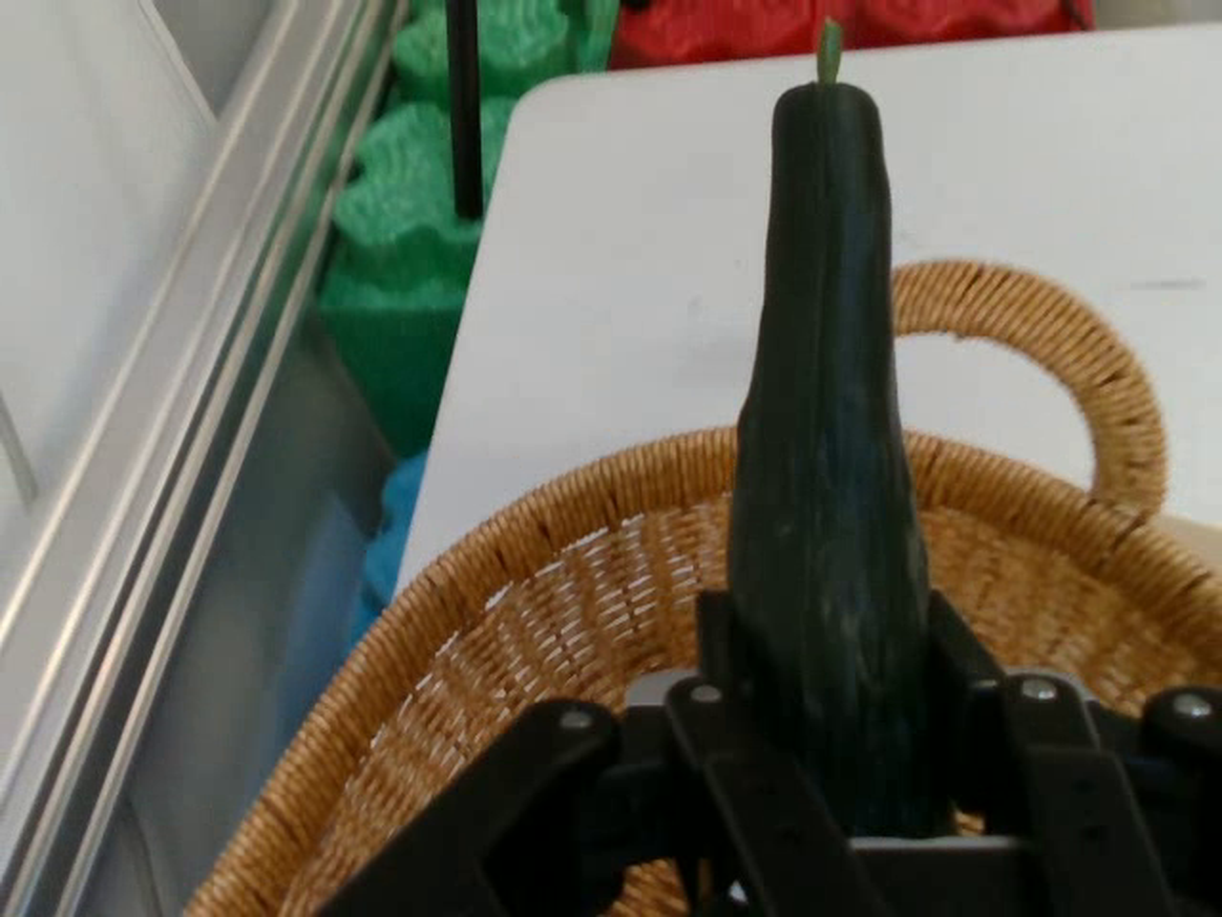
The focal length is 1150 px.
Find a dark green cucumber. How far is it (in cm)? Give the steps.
Position in the image: (829, 577)
Opposite edges: (737, 468), (906, 456)
Size in the image = √((906 - 737)² + (468 - 456)²) = 169 px
Actual size ≈ 2.5 cm
Distance from the camera = focal length · actual size / size in the image = 1150 · 2.5 / 169 = 17.0 cm
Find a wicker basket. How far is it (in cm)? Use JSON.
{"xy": [566, 597], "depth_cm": 35.3}
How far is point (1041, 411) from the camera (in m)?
0.443
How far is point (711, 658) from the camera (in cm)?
15.5
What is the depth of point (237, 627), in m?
0.693
